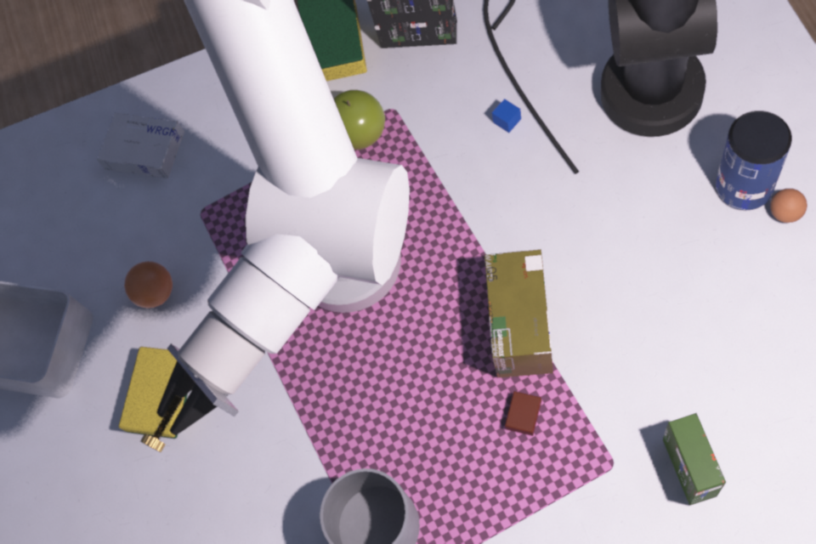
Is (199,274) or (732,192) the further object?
(199,274)

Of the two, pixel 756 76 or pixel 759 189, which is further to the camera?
pixel 756 76

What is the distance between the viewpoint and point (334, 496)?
1.11 m

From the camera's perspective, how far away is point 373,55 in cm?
139.0

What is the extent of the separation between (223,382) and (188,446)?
0.41 meters

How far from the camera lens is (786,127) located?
1130 millimetres

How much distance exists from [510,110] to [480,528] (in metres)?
0.51

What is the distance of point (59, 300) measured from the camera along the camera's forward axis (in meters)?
1.29

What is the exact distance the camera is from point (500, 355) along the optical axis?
3.697 feet

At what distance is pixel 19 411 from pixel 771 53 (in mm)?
1017

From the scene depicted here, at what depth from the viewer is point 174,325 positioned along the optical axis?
1283 millimetres

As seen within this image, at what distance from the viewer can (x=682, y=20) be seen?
43.49 inches

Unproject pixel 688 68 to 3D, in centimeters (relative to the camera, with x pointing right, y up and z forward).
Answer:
(33.8, 24.6, 127.3)

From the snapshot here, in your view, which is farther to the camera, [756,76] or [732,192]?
[756,76]

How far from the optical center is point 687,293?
3.947 feet

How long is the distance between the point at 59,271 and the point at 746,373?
840 mm

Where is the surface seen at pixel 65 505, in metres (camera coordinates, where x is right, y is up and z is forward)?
(-0.394, -0.269, 1.217)

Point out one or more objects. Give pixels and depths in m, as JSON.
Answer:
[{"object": "ball", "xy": [148, 284], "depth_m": 1.250}, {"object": "block", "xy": [523, 413], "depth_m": 1.160}]
